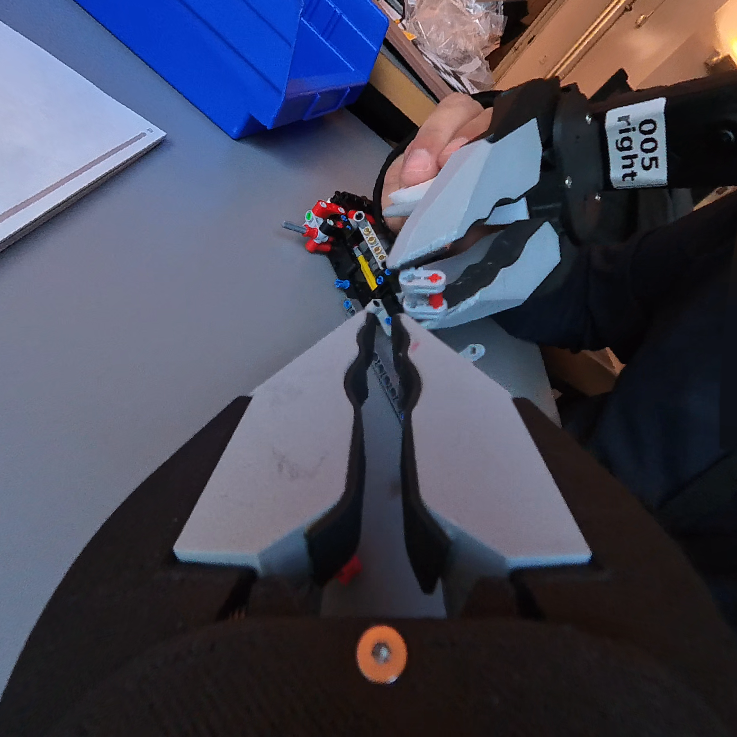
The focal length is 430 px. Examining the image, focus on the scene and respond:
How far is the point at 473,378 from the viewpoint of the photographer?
0.100 metres

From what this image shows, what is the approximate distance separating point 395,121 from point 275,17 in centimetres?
31.1

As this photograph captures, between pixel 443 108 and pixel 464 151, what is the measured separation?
0.170 ft

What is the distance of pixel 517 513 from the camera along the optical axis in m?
0.070

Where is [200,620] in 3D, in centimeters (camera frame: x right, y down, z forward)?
(-2.2, 3.3, 5.9)

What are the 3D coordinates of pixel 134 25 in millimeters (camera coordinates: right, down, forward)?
(-147, -219, 272)

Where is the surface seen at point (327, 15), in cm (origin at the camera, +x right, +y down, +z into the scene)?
(-3.7, -33.5, 39.5)

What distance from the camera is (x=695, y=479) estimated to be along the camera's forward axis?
0.257 meters

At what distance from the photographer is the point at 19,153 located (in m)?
0.183

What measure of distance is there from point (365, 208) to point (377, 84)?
276 millimetres

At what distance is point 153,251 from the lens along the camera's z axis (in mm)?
203

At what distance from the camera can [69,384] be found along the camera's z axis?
14.9 centimetres

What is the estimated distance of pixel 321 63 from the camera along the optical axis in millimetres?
415

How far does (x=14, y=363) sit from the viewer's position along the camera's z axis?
14.2 centimetres

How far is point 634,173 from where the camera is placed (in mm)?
210

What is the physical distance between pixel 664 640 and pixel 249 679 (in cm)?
5.1

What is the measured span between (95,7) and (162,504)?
35.1 centimetres

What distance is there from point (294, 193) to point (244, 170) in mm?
38
